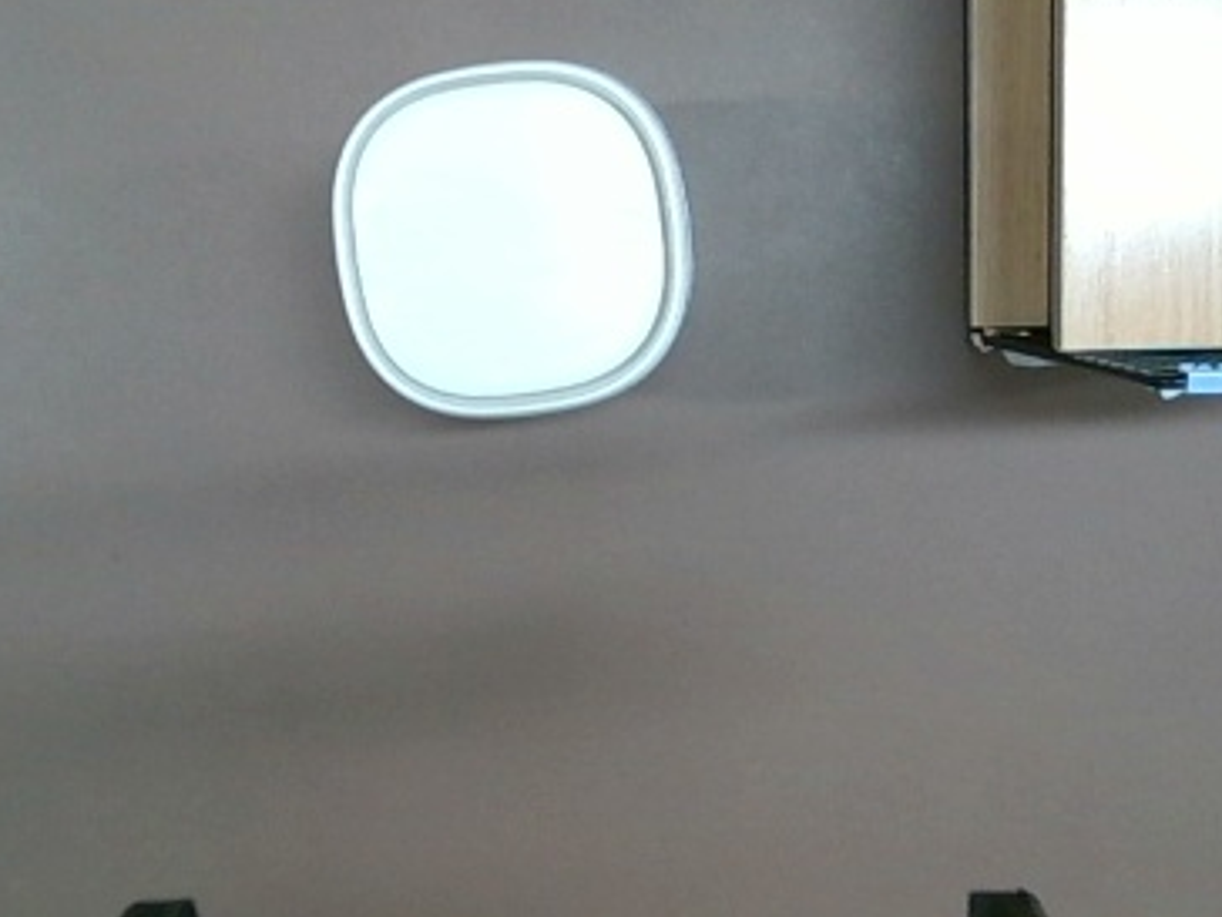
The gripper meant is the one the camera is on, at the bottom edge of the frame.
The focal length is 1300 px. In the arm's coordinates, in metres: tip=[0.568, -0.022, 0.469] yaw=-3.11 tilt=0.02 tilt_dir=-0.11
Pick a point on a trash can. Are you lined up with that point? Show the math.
Trash can: at (515, 243)
Going straight down, the gripper lands at: (687, 426)
Gap right in the picture: about -0.060 m
Gap up in the picture: about 0.086 m
Picture right, in the arm's axes = (cos(yaw), sin(yaw)) = (cos(-3.11), sin(-3.11)) = (-1.000, -0.032)
Picture up, in the arm's axes = (-sin(yaw), cos(yaw)) = (0.032, -1.000)
Move = gap right * picture right + gap up * picture up = -0.060 * (-1.000, -0.032) + 0.086 * (0.032, -1.000) = (0.063, -0.084) m
New position = tip + move = (0.568, -0.022) + (0.063, -0.084) = (0.631, -0.106) m
Distance to move = sqrt(0.063^2 + (-0.084)^2) = 0.105 m
Lined up (within 0.02 m)? 0.105 >= 0.02, so no
